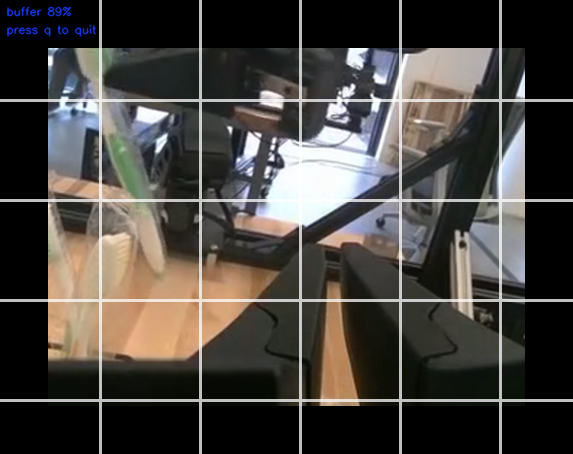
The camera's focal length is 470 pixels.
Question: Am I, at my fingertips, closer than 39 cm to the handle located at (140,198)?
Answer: Yes.

